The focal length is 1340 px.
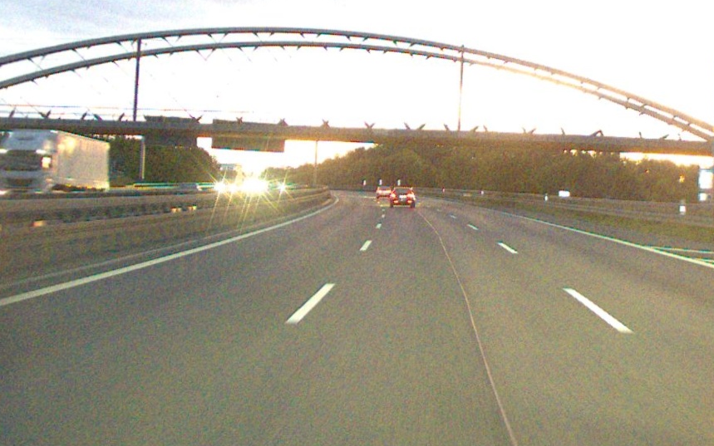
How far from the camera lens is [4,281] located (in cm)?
2161

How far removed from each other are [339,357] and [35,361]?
2648 mm

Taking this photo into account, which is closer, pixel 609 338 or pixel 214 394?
pixel 214 394

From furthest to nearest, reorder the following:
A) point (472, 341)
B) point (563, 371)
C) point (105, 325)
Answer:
point (105, 325), point (472, 341), point (563, 371)

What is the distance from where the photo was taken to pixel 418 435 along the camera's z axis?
8432 millimetres

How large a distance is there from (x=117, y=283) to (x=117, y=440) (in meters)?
13.3

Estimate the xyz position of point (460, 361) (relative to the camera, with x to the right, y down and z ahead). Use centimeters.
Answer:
(92, 119, 1202)

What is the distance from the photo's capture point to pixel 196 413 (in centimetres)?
937

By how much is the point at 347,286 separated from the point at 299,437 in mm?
12634

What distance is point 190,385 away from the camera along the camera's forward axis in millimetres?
10597

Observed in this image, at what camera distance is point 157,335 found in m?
14.1

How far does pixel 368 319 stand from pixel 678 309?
14.0 feet

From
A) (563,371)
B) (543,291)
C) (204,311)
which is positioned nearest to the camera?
(563,371)

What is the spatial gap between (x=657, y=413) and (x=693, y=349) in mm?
3858

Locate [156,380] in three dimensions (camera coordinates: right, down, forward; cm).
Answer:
(-157, 119, 1080)

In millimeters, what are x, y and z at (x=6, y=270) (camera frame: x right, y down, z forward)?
(-5797, 748, 22973)

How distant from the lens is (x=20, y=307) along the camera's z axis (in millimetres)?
17263

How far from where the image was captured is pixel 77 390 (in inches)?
406

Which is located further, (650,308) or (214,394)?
(650,308)

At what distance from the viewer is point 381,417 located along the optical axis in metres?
9.06

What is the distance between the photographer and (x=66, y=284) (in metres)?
21.1

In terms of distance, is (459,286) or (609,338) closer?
(609,338)

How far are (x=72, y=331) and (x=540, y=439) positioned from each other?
7366mm
